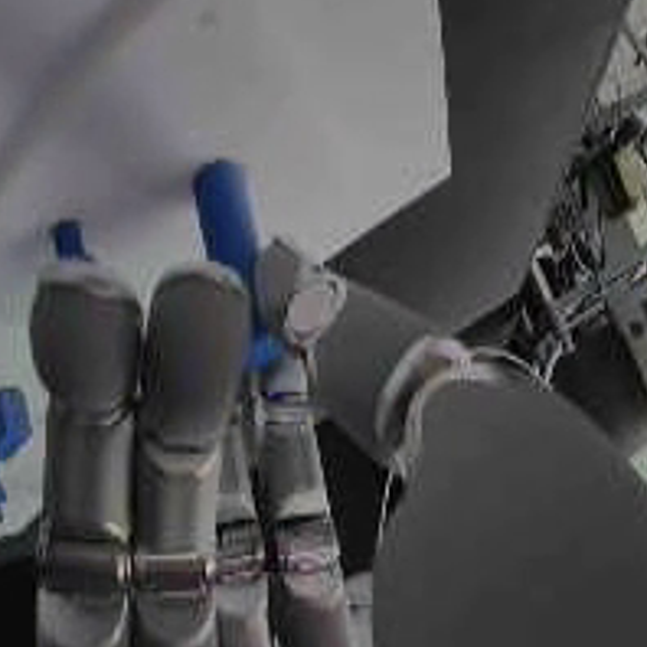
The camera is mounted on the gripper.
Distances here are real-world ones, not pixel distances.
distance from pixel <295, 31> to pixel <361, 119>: 4.8 centimeters.
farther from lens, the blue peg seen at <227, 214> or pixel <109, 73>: The blue peg seen at <227, 214>.
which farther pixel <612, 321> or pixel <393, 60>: Pixel <612, 321>.
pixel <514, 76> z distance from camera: 17.9 centimeters.
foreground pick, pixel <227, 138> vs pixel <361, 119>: Pixel <227, 138>.
